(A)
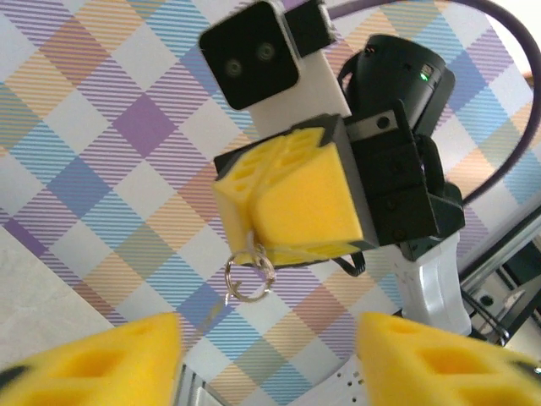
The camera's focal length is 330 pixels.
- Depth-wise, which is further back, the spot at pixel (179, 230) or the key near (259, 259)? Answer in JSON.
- {"result": "spot at pixel (179, 230)"}
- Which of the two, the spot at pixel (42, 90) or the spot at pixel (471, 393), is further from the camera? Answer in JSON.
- {"result": "spot at pixel (42, 90)"}
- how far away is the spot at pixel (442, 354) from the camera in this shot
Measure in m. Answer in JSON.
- {"result_m": 0.070}
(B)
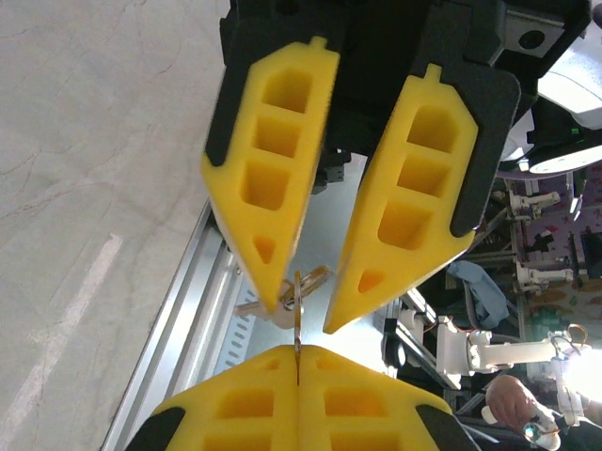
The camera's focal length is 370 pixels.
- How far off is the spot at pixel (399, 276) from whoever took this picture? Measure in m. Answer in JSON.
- {"result_m": 0.084}
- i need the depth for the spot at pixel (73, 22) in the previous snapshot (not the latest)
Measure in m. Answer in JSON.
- {"result_m": 0.590}
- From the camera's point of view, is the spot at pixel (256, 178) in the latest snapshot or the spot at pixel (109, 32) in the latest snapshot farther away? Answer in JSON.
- {"result": "spot at pixel (109, 32) in the latest snapshot"}
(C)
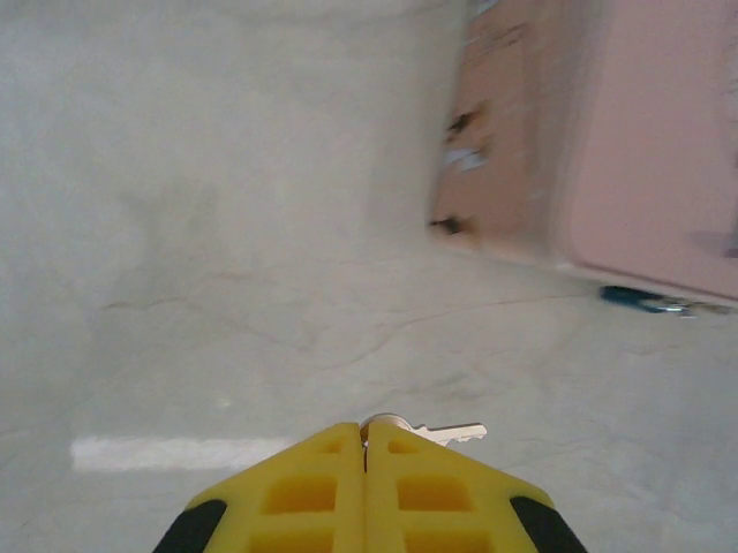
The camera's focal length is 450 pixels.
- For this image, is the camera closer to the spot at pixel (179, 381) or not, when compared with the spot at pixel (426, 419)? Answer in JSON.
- {"result": true}
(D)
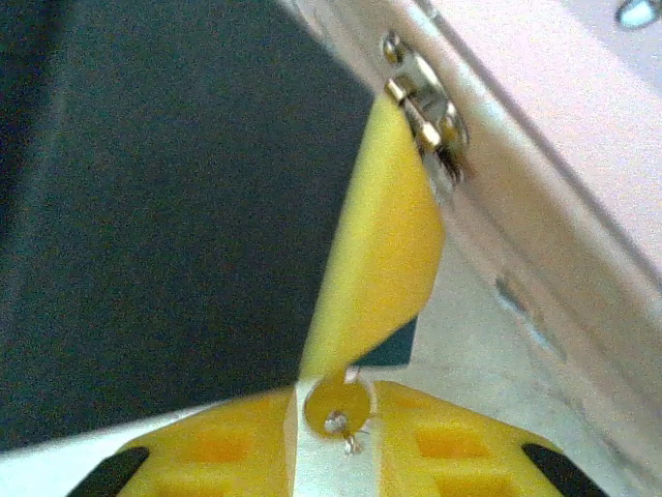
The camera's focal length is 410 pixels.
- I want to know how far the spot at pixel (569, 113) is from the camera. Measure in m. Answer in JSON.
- {"result_m": 0.051}
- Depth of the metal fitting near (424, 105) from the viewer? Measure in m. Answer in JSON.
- {"result_m": 0.063}
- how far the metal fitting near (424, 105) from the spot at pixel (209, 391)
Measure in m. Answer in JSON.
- {"result_m": 0.051}
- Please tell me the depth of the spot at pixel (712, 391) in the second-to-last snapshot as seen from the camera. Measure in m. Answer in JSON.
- {"result_m": 0.328}
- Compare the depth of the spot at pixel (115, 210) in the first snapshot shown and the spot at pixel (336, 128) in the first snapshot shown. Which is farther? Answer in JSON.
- {"result": "spot at pixel (115, 210) in the first snapshot shown"}
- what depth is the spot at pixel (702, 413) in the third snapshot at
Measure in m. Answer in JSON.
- {"result_m": 0.328}
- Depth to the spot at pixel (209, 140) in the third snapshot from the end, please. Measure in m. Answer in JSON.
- {"result_m": 0.086}
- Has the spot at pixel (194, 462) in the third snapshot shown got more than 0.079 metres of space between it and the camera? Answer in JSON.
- {"result": true}
